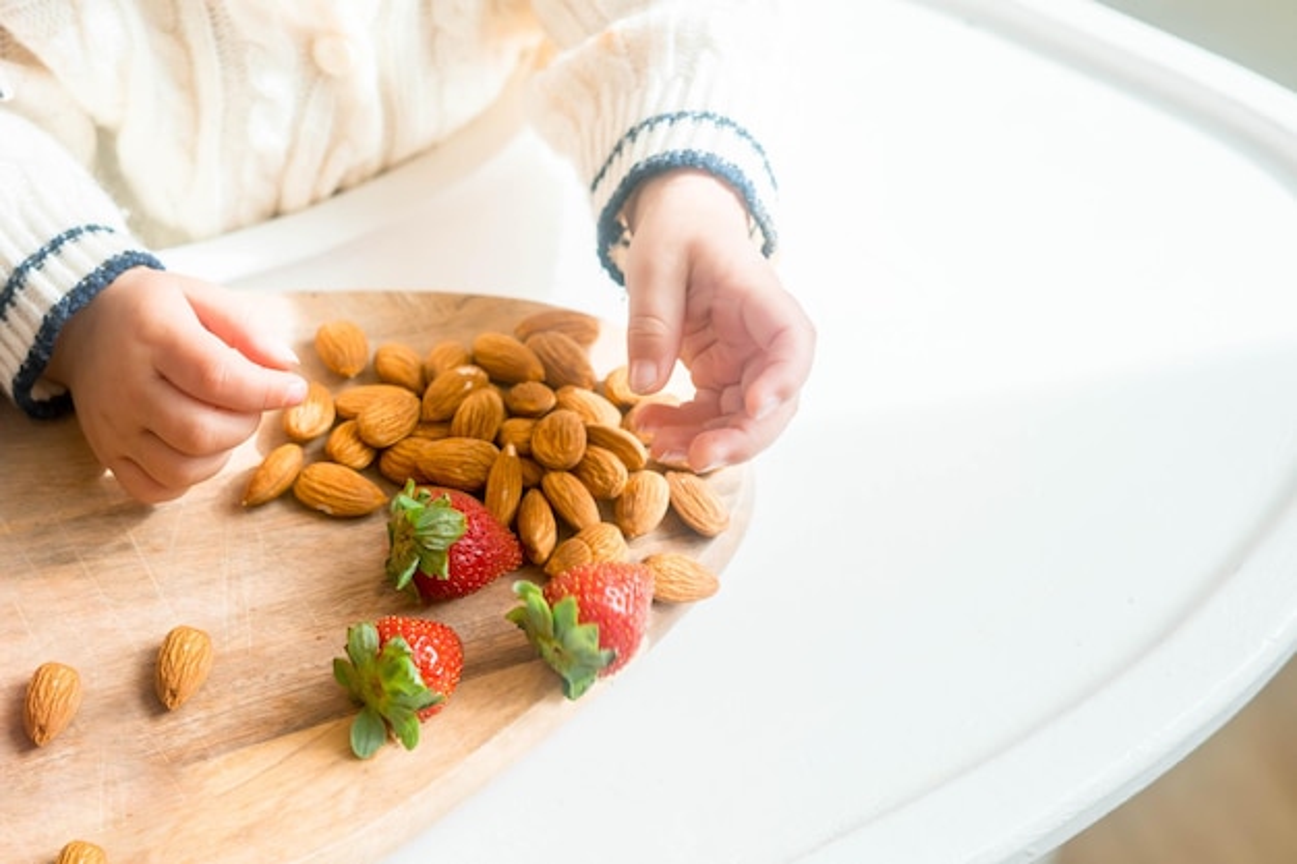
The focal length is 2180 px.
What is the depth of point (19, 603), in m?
0.55
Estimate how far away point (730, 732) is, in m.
0.53
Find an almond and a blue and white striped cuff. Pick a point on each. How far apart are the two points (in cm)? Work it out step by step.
Almond: pixel (338, 490), depth: about 57.4 cm
Blue and white striped cuff: pixel (682, 152), depth: about 61.8 cm
Difference in the image plane: about 13.2 cm
Depth difference = 61.8 - 57.4 = 4.4 cm
Total distance = sqrt(difference in the image plane^2 + depth difference^2) = sqrt(13.2^2 + 4.4^2) = 13.9 cm
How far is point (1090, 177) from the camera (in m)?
0.71
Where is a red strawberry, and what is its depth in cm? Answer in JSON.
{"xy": [587, 620], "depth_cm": 53.2}
